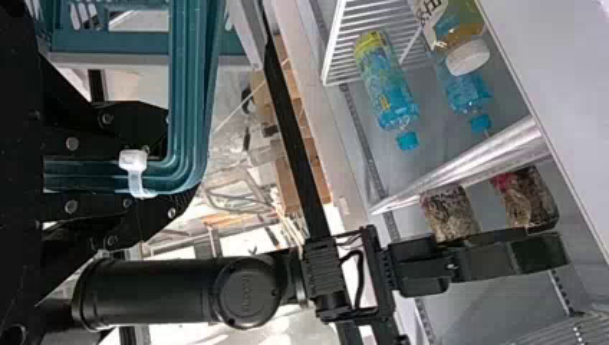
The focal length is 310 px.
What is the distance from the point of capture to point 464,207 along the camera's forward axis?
17.10 inches

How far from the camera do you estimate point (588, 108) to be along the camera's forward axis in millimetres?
114

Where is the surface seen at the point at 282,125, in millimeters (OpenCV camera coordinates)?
(-46, -92, 630)

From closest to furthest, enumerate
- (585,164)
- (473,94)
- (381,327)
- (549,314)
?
(585,164)
(381,327)
(473,94)
(549,314)

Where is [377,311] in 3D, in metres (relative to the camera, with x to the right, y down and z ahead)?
(0.079, 0.154, 0.340)

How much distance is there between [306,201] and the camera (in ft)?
1.922

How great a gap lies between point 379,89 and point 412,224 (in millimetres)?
270

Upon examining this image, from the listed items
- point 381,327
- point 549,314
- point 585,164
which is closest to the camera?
point 585,164

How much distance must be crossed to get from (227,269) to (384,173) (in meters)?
0.376

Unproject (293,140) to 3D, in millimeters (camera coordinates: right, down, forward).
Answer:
(-22, -62, 615)

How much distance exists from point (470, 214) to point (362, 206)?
20.4 cm

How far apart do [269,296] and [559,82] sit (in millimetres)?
319

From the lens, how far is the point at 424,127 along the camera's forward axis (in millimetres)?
652

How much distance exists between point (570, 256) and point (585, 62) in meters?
0.675

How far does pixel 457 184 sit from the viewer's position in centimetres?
44.7

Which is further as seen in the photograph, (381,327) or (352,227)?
(352,227)

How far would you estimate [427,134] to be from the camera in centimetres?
64.8

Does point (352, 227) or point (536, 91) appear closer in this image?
point (536, 91)

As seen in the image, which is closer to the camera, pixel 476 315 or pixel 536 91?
pixel 536 91

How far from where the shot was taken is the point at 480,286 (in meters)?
0.577

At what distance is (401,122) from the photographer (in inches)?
19.12

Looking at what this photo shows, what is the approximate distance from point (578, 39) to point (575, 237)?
65.1 cm

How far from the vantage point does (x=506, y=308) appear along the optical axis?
0.571 meters
